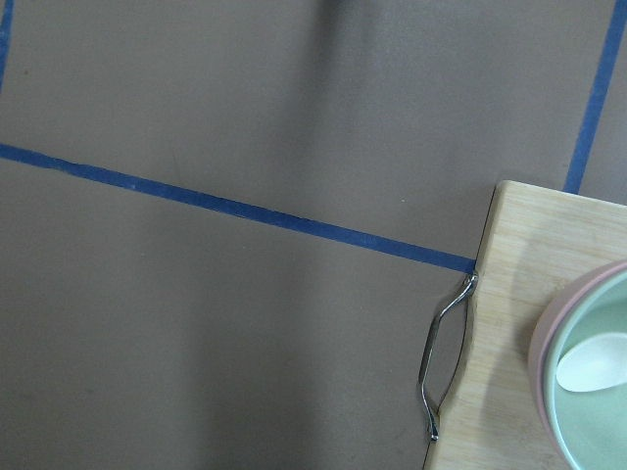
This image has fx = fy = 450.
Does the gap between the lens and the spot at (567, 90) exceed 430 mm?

no

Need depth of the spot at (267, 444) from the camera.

319 mm

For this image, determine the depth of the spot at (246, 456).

320 mm

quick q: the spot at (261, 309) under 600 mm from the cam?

yes

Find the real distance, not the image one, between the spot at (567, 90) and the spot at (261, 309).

251 mm

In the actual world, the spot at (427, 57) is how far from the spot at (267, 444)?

286 mm

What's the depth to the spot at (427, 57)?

299 mm

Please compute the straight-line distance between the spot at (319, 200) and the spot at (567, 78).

180 mm

